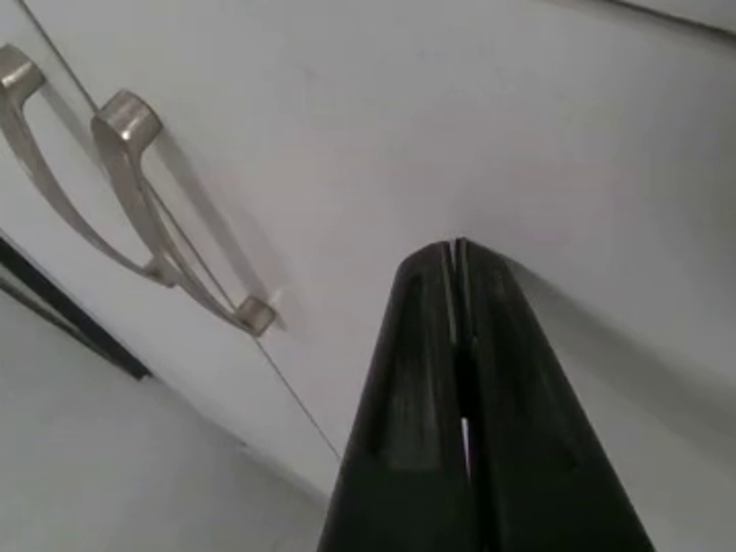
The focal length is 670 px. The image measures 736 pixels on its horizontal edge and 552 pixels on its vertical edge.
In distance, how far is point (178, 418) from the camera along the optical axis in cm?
96.2

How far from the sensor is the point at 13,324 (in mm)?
1114

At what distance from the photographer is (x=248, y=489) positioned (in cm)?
88.1

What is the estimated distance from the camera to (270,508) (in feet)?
2.825

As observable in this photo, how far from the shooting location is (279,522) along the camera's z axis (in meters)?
0.850

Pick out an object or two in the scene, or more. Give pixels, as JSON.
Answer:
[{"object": "handles", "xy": [140, 193]}]
